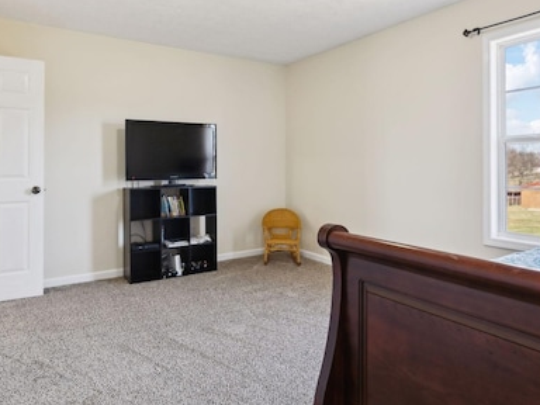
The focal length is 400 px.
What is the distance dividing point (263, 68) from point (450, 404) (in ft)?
14.9

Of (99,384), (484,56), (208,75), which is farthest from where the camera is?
(208,75)

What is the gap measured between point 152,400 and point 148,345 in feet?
2.10

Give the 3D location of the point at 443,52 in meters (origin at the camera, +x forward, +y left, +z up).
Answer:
(3.31, -1.48, 1.28)

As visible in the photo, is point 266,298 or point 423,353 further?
point 266,298

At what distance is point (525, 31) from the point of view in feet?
9.25

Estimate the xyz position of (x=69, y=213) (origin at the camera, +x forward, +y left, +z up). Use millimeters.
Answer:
(3882, 1977, -92)

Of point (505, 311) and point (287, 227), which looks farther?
point (287, 227)

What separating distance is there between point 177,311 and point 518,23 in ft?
11.1

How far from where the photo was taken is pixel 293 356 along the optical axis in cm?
251

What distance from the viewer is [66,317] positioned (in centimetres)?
311

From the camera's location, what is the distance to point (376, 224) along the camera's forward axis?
4056 mm

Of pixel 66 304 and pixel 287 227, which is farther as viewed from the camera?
pixel 287 227

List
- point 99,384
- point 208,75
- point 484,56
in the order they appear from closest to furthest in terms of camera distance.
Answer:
1. point 99,384
2. point 484,56
3. point 208,75

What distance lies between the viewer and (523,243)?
2.94 metres

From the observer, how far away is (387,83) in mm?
3802

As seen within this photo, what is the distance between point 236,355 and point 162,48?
3308mm

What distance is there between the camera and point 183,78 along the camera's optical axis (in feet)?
14.4

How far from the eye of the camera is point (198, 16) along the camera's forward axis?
3.41 meters

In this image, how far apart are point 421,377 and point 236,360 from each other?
1.49 m

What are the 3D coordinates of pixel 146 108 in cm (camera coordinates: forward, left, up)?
(422, 134, 103)

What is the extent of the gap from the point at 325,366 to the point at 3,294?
320 centimetres

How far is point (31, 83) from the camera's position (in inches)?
133
